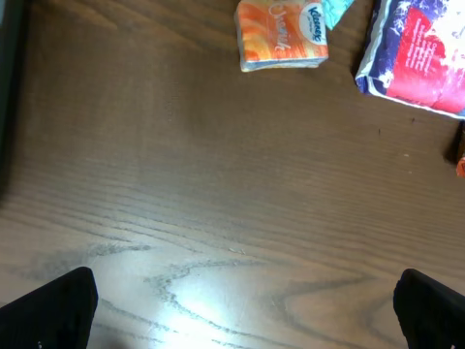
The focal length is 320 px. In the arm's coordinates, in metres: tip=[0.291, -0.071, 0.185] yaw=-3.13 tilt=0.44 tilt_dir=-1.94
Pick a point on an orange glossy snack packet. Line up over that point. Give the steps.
Orange glossy snack packet: at (281, 24)
Going straight down, the gripper lands at: (205, 200)
Gap right in the image: about 0.059 m
Gap up in the image: about 0.148 m
Image right, in the arm's axes = (cos(yaw), sin(yaw)) = (cos(-3.13), sin(-3.13)) = (-1.000, -0.012)
Image up, in the arm's axes = (-sin(yaw), cos(yaw)) = (0.012, -1.000)
Move = gap right * image right + gap up * image up = 0.059 * (-1.000, -0.012) + 0.148 * (0.012, -1.000) = (-0.057, -0.149) m
Goal = tip + move = (0.291, -0.071) + (-0.057, -0.149) = (0.234, -0.220) m
Length of the move = sqrt((-0.057)^2 + (-0.149)^2) = 0.160 m
Already lined up (within 0.02 m)? 0.160 >= 0.02, so no
